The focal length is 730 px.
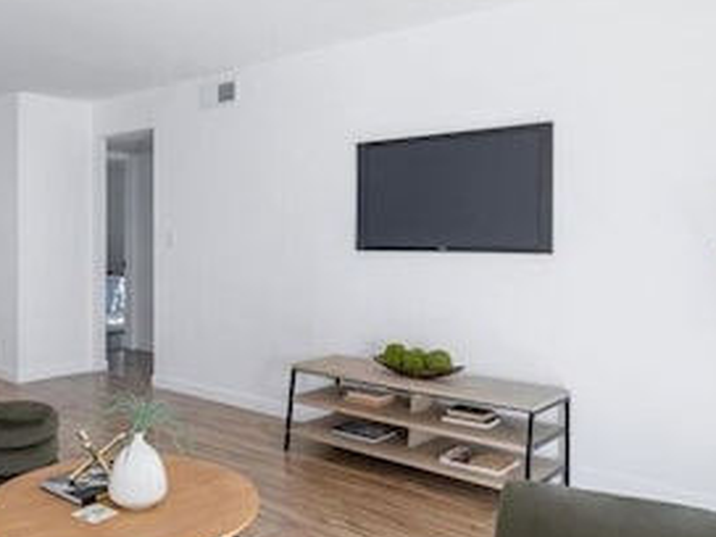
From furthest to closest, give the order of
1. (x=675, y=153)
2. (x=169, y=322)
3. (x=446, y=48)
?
(x=169, y=322) → (x=446, y=48) → (x=675, y=153)

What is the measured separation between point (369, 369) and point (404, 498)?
0.77 meters

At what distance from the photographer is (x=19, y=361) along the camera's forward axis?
569cm

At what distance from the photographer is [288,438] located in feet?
13.9

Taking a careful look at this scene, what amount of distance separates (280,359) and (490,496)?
1.78 m

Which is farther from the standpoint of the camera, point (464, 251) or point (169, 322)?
point (169, 322)

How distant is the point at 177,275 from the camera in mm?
5596

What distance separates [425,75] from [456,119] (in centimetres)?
34

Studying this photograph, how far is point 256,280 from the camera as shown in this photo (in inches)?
200

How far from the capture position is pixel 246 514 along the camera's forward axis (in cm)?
219

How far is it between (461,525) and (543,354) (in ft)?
3.39

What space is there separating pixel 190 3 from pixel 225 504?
2.59 meters

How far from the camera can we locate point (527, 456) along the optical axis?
3.42 metres

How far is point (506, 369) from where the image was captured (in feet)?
13.2

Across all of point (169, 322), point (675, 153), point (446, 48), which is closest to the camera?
point (675, 153)

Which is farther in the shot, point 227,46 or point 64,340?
point 64,340

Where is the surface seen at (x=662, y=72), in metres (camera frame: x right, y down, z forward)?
(1.33, -0.89, 3.55)

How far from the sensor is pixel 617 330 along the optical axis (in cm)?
371

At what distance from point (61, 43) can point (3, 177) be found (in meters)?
2.07

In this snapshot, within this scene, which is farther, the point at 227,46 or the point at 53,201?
the point at 53,201

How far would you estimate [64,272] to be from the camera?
19.8 feet

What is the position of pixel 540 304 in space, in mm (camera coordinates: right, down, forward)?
(888, 176, 3921)

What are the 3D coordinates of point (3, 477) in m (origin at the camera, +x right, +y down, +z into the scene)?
(-1.50, 0.88, 2.87)
